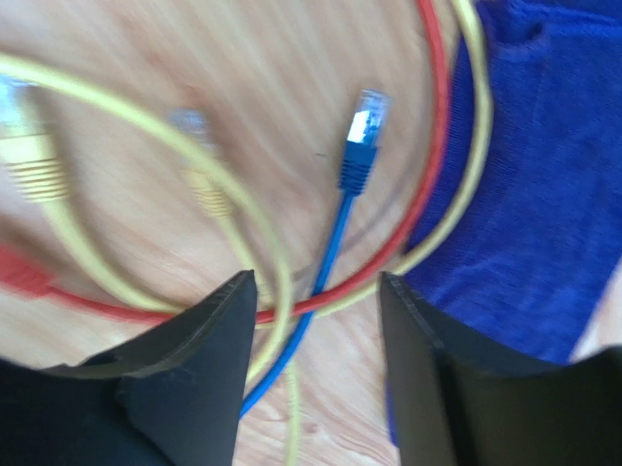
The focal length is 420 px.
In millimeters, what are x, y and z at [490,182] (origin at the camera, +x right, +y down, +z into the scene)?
(92, -26, 213)

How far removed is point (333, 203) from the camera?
19.2 cm

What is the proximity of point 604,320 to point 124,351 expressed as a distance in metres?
0.394

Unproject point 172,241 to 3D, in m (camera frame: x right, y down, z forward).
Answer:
(-0.057, 0.003, 0.173)

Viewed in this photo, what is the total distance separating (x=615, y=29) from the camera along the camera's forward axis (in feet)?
0.651

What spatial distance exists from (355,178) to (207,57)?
0.077 metres

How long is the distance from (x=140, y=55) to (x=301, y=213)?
88 mm

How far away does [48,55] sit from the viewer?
0.128 meters

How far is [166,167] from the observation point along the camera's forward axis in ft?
0.517

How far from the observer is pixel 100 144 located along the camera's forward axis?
0.477ft

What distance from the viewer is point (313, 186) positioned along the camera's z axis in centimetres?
18.3

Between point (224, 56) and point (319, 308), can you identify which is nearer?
point (224, 56)

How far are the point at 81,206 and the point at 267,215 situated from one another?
71mm

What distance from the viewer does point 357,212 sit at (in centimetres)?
19.9

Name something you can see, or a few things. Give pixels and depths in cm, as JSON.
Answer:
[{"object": "blue plug", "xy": [358, 146], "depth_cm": 17.7}]

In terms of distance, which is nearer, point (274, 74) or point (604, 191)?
point (274, 74)

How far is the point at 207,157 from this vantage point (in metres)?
0.157

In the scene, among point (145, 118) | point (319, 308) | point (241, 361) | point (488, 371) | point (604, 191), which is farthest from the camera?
point (604, 191)
